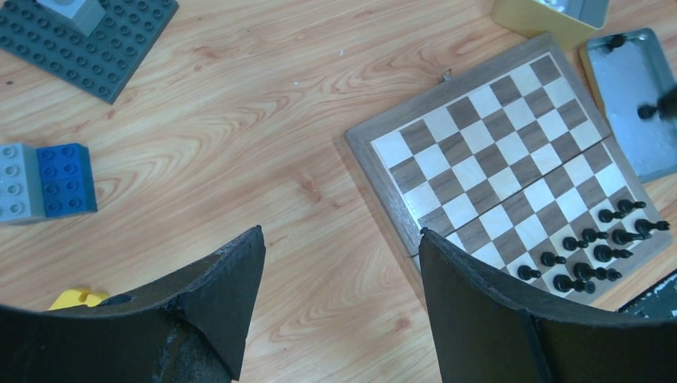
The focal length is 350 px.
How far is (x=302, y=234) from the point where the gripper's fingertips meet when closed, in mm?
210

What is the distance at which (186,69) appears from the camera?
1.173 feet

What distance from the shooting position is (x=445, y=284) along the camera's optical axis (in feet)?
0.367

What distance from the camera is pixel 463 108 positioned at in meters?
0.377

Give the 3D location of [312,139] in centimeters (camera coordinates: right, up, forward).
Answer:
(-3.4, 5.9, 37.0)

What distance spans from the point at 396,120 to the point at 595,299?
31.3 centimetres

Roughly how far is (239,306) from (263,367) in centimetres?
25.8

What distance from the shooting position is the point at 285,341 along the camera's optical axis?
0.338 meters

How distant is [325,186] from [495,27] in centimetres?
29.6

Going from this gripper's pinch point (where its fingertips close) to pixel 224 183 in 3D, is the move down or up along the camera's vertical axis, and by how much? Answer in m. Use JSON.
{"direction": "up", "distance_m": 0.028}

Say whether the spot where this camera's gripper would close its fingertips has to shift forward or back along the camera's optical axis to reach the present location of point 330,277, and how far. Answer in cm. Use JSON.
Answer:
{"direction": "forward", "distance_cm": 20.4}

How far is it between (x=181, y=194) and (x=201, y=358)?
0.948ft

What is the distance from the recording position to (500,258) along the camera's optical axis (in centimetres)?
35.9

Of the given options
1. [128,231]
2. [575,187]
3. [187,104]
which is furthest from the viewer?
[575,187]

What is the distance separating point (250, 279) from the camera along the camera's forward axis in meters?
0.127

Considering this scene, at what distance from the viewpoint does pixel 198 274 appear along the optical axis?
92mm

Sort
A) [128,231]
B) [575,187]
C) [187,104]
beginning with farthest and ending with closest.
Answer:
[575,187] > [187,104] > [128,231]

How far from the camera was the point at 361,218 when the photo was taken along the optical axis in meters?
0.367

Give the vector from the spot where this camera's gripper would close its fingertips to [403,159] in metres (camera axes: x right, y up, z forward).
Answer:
(0.062, 0.054, 0.208)

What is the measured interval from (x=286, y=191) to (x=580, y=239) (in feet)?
1.067

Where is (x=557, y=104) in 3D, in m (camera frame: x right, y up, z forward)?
(0.247, 0.104, 0.396)

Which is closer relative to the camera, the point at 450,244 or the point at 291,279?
the point at 450,244

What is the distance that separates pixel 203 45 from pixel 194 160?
0.126m

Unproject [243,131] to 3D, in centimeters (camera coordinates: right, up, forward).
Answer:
(-10.5, 6.6, 35.9)

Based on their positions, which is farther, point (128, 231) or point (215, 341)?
point (128, 231)

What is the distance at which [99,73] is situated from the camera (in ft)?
1.092

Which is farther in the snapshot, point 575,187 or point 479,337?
point 575,187
